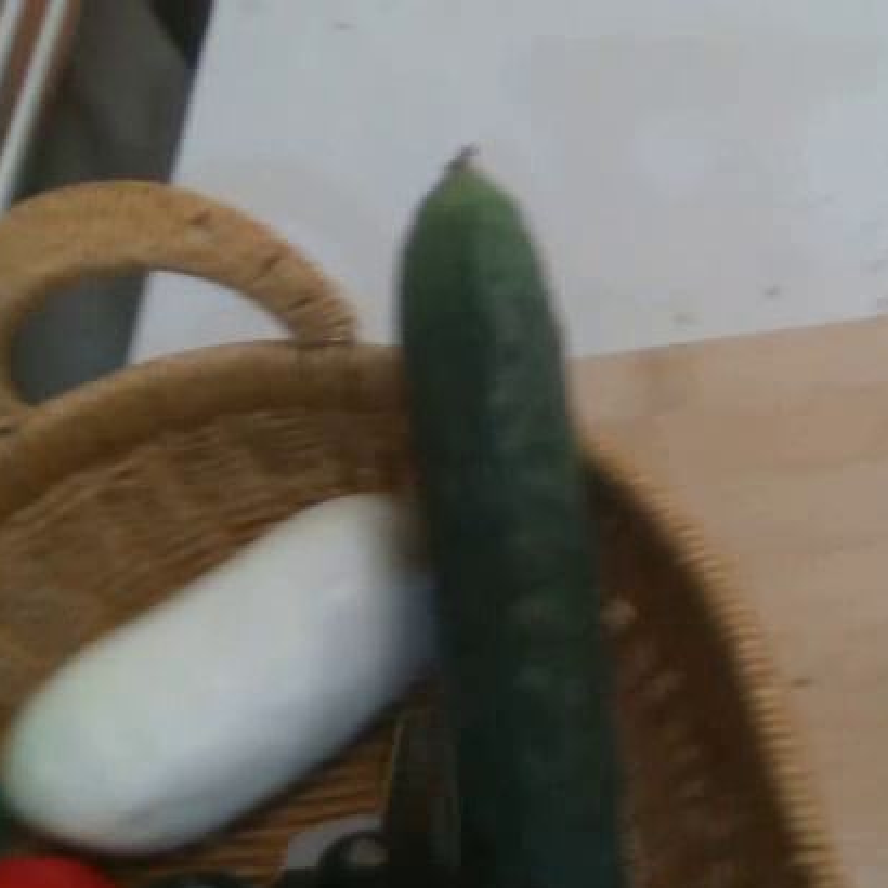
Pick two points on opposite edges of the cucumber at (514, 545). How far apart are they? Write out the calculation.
Actual size ≈ 3.5 cm
Opposite edges: (432, 556), (593, 536)
Apparent size = √((593 - 432)² + (556 - 536)²) = 162 px
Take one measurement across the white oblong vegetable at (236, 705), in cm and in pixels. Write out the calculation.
Actual size ≈ 5.5 cm
Opposite edges: (169, 600), (287, 784)
Apparent size = √((287 - 169)² + (784 - 600)²) = 219 px
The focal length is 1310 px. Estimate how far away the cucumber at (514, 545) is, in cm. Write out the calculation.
Distance from the camera = focal length · actual size / apparent size = 1310 · 3.5 / 162 = 28.3 cm
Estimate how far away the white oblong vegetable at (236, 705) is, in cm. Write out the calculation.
Distance from the camera = focal length · actual size / apparent size = 1310 · 5.5 / 219 = 32.9 cm
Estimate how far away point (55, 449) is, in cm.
34.7
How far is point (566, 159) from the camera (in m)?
0.452
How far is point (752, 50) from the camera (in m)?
0.452
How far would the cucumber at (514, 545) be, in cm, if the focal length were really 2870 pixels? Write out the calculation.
Distance from the camera = focal length · actual size / apparent size = 2870 · 3.5 / 162 = 62.0 cm
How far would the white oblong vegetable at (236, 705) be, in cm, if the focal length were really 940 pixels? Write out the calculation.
Distance from the camera = focal length · actual size / apparent size = 940 · 5.5 / 219 = 23.6 cm
